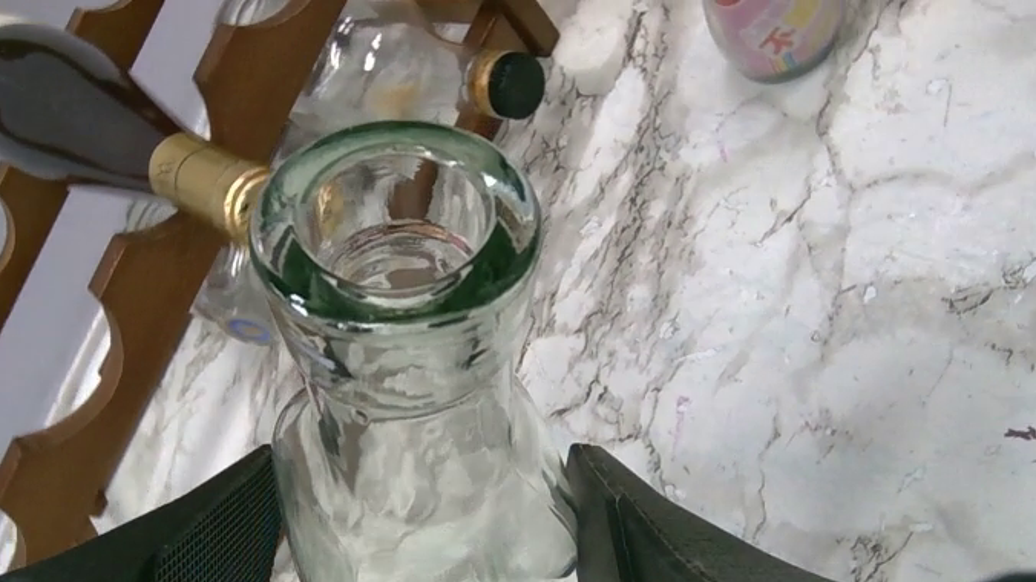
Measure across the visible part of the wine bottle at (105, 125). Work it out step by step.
Actual span: about 5.4 cm
Opposite edges: (76, 185), (130, 77)
Span in pixels = sqrt((130 - 76)^2 + (185 - 77)^2) = 121 px
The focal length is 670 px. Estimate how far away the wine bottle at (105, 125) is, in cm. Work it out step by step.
Distance from the camera = focal length * actual span / span in pixels = 670 * 5.4 / 121 = 29.9 cm
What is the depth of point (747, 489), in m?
0.245
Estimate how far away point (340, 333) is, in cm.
8.6
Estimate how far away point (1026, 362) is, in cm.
20.6
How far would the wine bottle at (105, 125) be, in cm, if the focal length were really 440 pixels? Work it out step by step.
Distance from the camera = focal length * actual span / span in pixels = 440 * 5.4 / 121 = 19.6 cm
